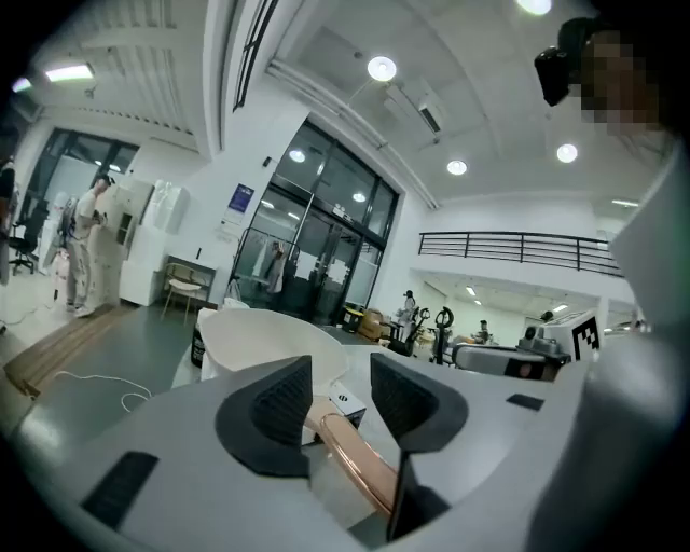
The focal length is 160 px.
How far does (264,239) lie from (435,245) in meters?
4.529

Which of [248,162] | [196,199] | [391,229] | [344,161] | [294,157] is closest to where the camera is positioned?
[196,199]

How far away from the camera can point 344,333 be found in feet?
11.527

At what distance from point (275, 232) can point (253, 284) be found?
99.6 cm

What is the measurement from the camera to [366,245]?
4.069m

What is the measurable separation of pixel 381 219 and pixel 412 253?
1448 millimetres

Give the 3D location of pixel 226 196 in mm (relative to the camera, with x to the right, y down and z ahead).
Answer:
(-1727, -1205, 2027)

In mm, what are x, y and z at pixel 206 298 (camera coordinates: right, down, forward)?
(-2007, 330, 2014)

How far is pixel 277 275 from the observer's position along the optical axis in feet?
7.970

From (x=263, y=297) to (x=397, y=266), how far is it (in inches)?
134.61

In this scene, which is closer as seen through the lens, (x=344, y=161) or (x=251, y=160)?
(x=251, y=160)

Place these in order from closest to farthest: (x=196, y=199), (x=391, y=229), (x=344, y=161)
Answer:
1. (x=196, y=199)
2. (x=344, y=161)
3. (x=391, y=229)

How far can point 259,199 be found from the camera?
233.2 centimetres

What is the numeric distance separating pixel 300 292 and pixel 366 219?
2.407 metres

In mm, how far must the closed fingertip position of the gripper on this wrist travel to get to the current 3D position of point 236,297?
2701

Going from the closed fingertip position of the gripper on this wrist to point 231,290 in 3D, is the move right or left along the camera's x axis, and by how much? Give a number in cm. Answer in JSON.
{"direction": "left", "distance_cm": 166.7}

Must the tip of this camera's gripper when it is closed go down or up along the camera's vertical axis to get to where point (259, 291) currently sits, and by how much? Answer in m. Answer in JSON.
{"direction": "down", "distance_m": 0.226}

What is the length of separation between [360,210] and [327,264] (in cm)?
165.7

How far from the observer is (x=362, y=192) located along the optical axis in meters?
3.854

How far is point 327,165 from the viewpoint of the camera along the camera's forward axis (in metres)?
3.180

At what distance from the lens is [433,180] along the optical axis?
4.319 m

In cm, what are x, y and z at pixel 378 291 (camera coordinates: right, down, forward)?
(97.6, 40.3, 411.3)

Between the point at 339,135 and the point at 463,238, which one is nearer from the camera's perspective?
the point at 339,135

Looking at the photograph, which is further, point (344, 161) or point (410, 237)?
point (410, 237)

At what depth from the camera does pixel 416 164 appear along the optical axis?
13.241 feet

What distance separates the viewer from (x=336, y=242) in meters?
3.500

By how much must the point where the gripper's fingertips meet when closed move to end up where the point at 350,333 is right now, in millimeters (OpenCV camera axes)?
(221, 1284, 3530)
